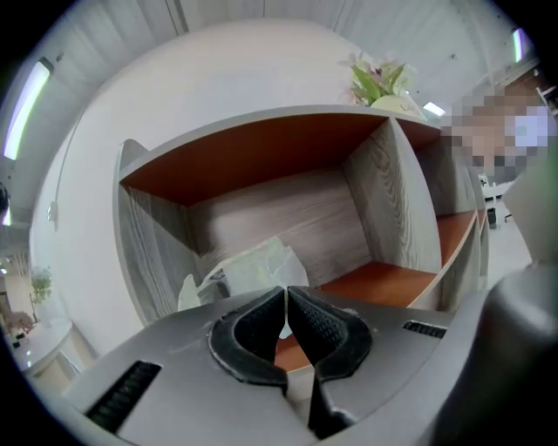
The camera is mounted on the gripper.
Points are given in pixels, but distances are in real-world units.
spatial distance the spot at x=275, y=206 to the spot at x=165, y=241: 0.165 m
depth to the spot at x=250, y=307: 0.070 m
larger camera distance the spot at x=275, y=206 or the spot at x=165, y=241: The spot at x=275, y=206
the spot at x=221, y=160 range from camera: 0.123 m
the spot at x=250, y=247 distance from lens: 0.208 m
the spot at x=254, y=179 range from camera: 0.195 m
